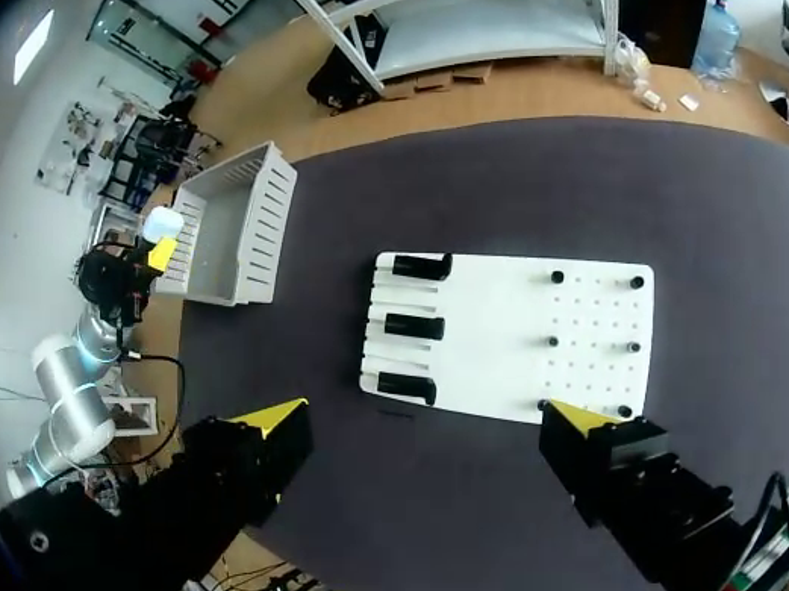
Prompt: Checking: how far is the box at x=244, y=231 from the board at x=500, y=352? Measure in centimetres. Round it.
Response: 35 cm.

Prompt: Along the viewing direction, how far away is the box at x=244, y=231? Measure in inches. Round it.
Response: 14 in.

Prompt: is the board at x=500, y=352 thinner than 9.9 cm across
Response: No.

